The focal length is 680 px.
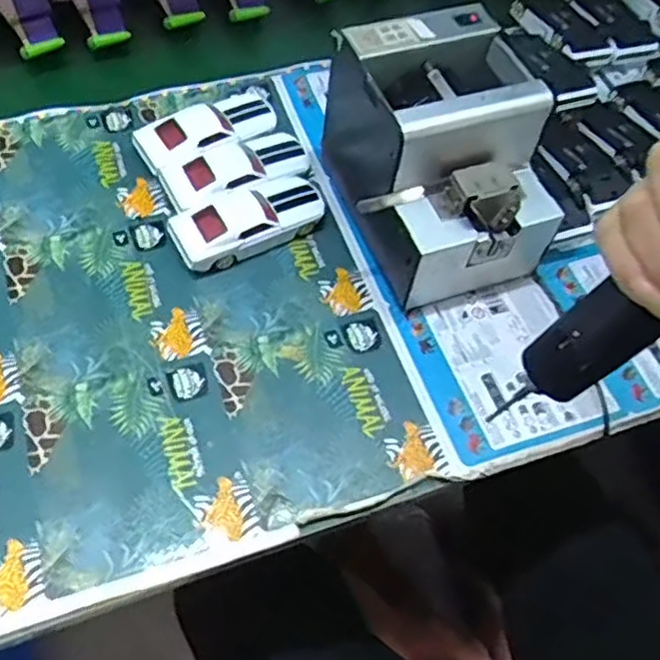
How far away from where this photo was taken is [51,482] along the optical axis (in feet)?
1.543

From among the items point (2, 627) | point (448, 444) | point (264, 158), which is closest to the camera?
point (2, 627)

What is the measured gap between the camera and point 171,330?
538mm

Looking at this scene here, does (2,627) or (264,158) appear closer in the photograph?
(2,627)

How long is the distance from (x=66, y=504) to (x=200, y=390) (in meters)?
0.121

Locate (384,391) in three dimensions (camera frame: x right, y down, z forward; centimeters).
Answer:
(4.1, 4.7, 52.5)

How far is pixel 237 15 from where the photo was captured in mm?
721

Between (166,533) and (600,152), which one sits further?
(600,152)

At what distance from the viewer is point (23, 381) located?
19.82 inches

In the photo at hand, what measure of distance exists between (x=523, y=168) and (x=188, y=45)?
435 millimetres

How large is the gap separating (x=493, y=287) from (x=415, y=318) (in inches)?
2.88

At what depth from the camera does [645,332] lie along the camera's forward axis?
30.2cm

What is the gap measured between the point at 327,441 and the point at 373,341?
0.306ft

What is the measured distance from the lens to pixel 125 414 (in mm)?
498

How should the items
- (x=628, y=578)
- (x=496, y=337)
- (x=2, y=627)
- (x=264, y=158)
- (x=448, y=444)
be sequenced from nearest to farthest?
(x=2, y=627), (x=448, y=444), (x=496, y=337), (x=264, y=158), (x=628, y=578)

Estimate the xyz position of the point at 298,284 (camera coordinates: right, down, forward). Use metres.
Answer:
(-0.027, -0.038, 0.570)

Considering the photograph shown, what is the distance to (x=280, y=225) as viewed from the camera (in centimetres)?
56.9

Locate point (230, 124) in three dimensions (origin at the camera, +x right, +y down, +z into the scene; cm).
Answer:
(-9.4, -19.4, 63.4)

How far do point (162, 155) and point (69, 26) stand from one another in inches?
10.05

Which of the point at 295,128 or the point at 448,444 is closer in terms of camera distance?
the point at 448,444

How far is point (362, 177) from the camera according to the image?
62.5 centimetres

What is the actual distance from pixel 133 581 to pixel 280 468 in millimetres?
120

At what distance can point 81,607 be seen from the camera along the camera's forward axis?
1.412 feet
